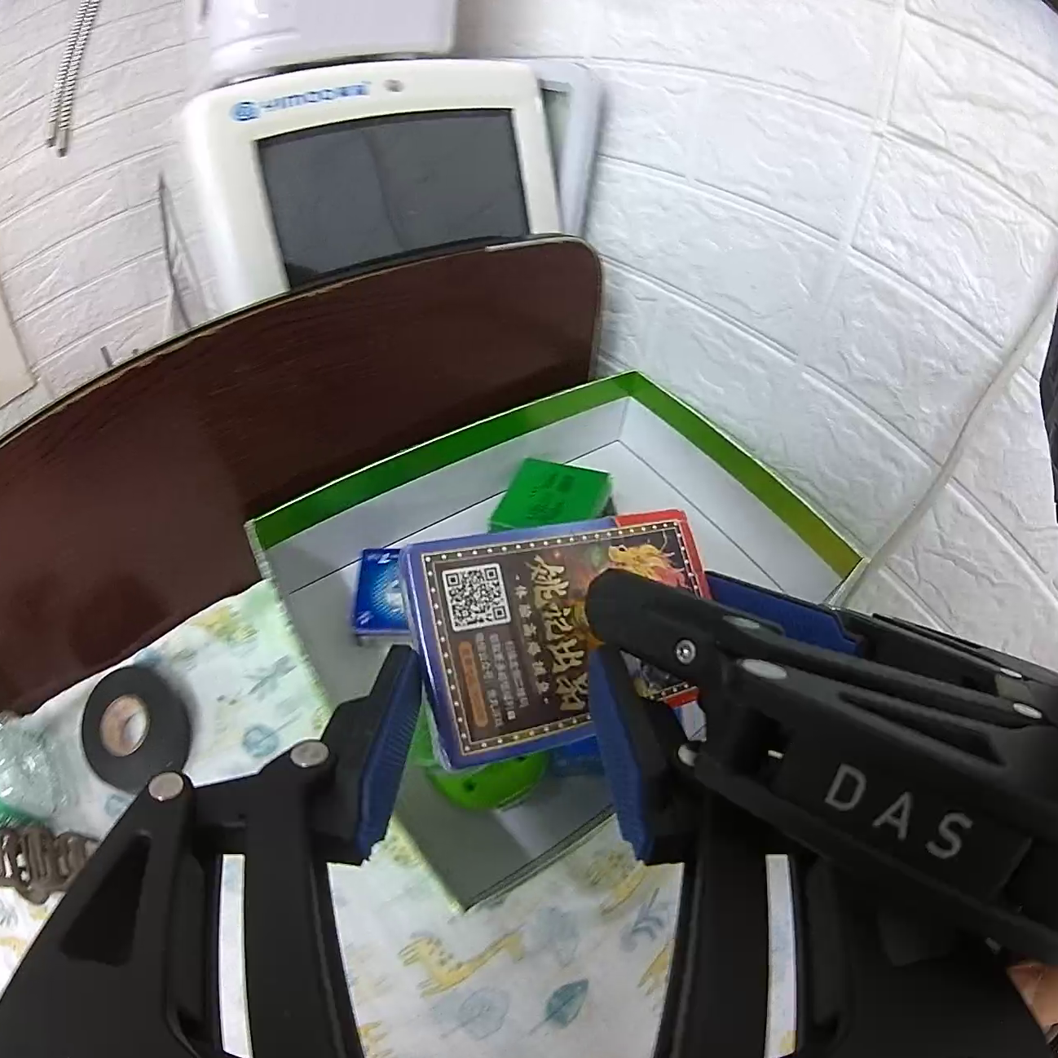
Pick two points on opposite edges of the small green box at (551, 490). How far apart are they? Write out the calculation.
Physical span ~ 6.6 cm
Edges: (505, 495), (611, 485)
Apparent span = sqrt((611 - 505)**2 + (495 - 485)**2) = 106 px
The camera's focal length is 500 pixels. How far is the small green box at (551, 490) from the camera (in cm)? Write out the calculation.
Distance = focal length * physical span / apparent span = 500 * 6.6 / 106 = 31.1 cm
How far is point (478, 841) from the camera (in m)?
0.201
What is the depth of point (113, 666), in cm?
21.7
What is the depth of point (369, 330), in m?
0.216
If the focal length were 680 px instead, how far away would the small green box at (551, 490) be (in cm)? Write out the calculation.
Distance = focal length * physical span / apparent span = 680 * 6.6 / 106 = 42.3 cm
